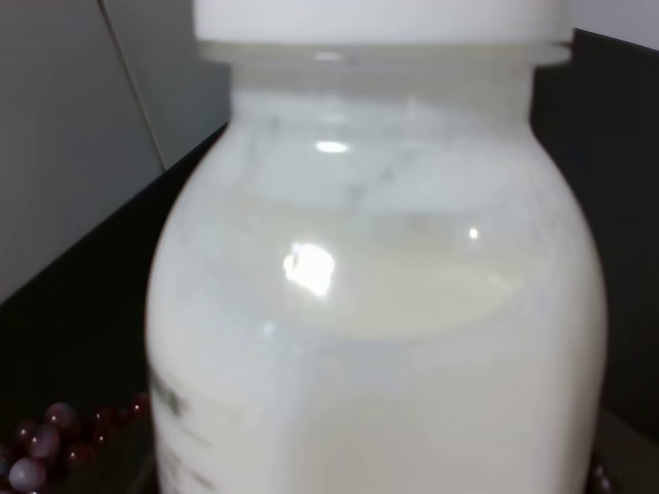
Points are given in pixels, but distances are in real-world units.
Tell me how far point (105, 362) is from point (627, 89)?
0.491 m

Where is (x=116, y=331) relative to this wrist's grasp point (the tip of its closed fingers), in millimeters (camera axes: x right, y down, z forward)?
(-170, 32, 356)

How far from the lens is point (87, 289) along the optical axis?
19.98 inches

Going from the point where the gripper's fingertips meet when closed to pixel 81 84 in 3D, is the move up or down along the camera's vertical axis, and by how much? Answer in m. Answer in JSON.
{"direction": "up", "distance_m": 0.164}

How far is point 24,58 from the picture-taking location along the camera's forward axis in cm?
45.7

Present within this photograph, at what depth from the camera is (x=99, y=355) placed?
46.7 centimetres

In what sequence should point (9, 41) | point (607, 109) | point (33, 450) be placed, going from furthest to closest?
point (607, 109) → point (9, 41) → point (33, 450)

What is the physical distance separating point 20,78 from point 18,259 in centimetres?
14.2

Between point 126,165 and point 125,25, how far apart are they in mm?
120

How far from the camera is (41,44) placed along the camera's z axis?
46.6cm

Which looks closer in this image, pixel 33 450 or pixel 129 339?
pixel 33 450

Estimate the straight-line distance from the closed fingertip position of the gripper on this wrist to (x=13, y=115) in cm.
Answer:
43.6

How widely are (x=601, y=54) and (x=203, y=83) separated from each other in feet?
1.251

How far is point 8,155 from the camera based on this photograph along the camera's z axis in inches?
18.52

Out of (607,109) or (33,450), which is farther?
(607,109)

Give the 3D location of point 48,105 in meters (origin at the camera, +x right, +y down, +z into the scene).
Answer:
(-0.221, -0.112, 0.487)

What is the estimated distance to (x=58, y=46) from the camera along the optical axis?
1.569 feet

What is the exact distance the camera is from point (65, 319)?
0.489 metres

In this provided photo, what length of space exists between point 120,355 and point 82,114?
0.201m

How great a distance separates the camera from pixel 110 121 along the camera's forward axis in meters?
0.541

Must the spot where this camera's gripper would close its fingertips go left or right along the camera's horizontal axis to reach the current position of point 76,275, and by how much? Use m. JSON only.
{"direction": "left", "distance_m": 0.216}

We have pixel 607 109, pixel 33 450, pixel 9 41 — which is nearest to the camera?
pixel 33 450

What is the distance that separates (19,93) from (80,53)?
0.202 ft

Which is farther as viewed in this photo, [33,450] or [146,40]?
[146,40]

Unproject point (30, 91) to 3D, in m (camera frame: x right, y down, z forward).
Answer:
(-0.227, -0.119, 0.470)

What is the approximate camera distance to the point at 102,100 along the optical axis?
1.732 ft

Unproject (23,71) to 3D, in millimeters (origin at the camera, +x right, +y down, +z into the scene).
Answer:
(-227, -131, 459)
